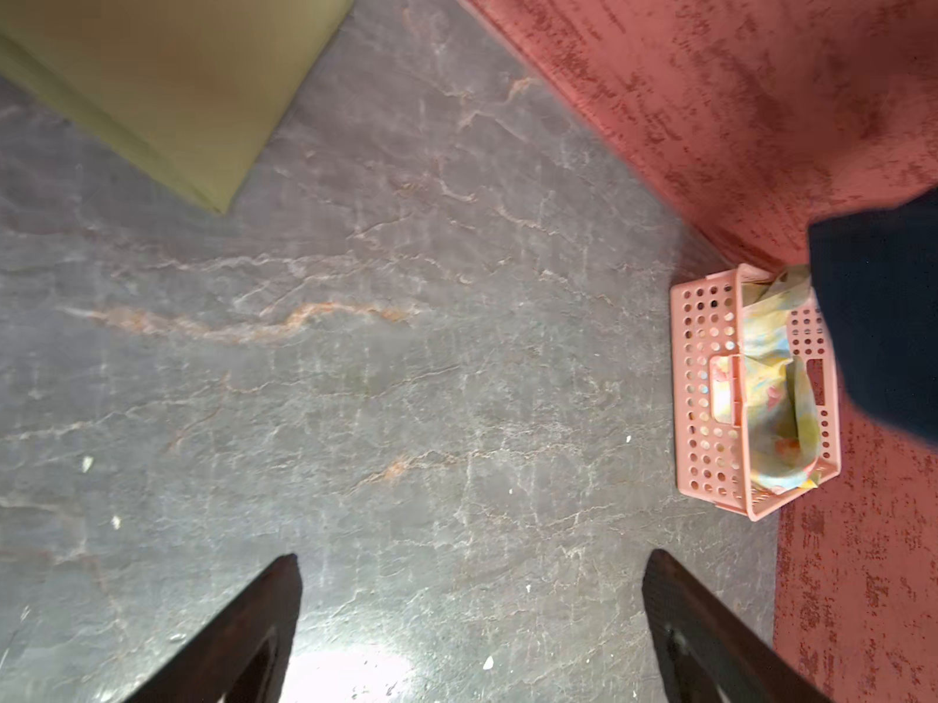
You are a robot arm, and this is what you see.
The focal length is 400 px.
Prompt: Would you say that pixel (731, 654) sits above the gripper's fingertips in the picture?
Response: no

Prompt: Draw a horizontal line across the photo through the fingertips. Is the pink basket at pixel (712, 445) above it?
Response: yes

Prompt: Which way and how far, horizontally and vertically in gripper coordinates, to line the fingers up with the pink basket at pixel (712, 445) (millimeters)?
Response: right 268 millimeters / down 200 millimeters

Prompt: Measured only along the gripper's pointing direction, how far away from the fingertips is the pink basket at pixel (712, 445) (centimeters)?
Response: 28.3 centimeters

